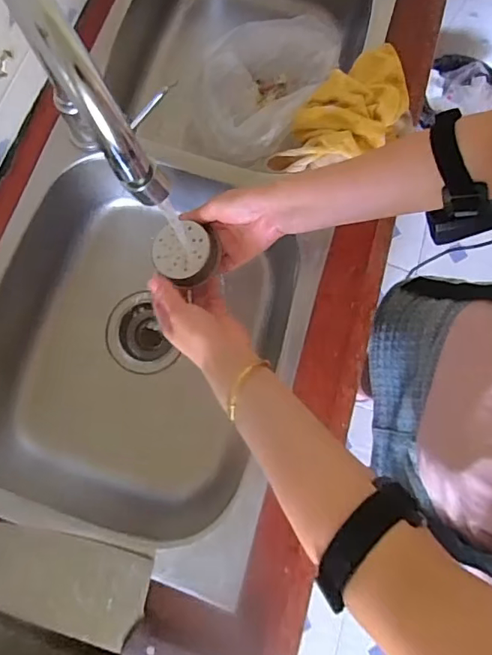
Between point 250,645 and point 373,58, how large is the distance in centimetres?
63.9

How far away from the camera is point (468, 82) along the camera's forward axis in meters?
1.216

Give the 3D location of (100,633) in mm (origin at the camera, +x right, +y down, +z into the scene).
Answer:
(-133, 256, 553)

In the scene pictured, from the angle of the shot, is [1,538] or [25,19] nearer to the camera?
[25,19]

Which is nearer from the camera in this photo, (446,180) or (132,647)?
(446,180)

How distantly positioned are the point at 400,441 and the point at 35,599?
0.395m

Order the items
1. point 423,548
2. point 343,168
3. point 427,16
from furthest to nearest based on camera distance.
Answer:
1. point 427,16
2. point 343,168
3. point 423,548

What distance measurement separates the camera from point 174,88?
2.416 feet

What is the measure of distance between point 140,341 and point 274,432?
0.403m

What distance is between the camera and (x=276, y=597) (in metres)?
0.571

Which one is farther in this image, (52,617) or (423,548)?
(52,617)

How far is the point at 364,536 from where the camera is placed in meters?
0.370

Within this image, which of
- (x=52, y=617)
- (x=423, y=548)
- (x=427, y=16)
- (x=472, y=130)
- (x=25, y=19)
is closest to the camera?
(x=25, y=19)

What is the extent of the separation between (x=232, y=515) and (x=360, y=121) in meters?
0.431

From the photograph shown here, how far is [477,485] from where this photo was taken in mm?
453

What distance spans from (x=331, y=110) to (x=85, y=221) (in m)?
0.377

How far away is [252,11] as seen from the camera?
2.453 feet

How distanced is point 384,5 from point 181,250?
1.500 feet

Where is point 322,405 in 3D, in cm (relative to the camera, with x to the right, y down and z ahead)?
(7.8, 6.6, 58.0)

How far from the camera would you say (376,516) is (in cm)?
37.8

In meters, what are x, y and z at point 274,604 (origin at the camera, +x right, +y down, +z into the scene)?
(0.024, 0.237, 0.571)

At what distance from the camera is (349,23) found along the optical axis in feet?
2.315

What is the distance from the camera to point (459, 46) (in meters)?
1.290
